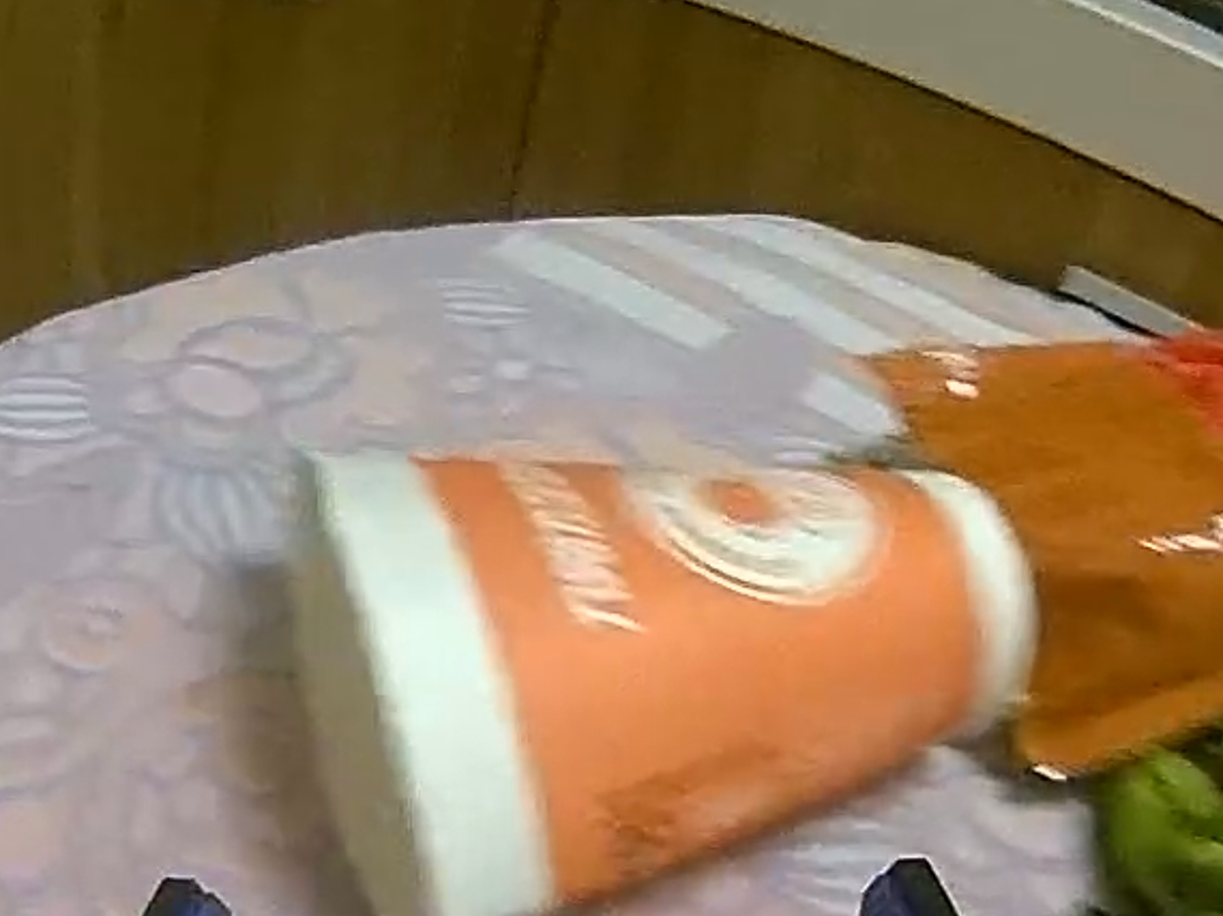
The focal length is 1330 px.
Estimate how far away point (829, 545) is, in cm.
21.3
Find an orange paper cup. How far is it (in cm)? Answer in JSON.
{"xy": [569, 674], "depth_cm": 18.8}
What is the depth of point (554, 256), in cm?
37.3
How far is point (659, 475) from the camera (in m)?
0.221
